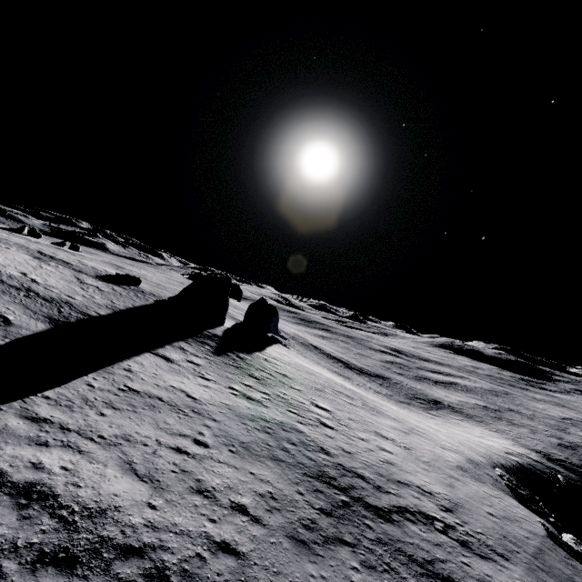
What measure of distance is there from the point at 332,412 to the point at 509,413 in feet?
267

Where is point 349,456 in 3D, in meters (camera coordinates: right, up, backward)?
(3.06, -8.62, -15.20)

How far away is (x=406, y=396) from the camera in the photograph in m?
67.3

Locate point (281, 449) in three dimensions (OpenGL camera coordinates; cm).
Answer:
(-44, -737, -1351)

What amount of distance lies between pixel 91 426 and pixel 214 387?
24.7ft

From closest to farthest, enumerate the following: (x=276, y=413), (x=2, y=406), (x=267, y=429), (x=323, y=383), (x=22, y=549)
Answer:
(x=22, y=549) → (x=2, y=406) → (x=267, y=429) → (x=276, y=413) → (x=323, y=383)

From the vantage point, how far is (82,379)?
44.7 ft

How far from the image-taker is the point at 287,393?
70.1 feet

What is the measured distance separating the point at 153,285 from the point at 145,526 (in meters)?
43.0

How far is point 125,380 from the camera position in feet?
48.8

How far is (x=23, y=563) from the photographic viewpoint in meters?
5.94

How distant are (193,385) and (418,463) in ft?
47.2

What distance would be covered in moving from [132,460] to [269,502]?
4.86 m

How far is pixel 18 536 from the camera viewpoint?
6.38 meters

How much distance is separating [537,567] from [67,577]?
16.6 metres

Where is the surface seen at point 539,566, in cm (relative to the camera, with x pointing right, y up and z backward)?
(1018, -1130, -1191)

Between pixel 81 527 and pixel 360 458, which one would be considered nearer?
pixel 81 527

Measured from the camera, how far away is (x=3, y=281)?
20.7 m

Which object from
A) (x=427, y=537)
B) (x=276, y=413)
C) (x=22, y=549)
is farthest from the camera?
(x=276, y=413)

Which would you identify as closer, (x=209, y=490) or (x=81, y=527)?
(x=81, y=527)

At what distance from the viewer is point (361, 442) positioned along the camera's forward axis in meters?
17.5

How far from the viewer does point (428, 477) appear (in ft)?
53.0

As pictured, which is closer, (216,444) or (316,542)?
(316,542)
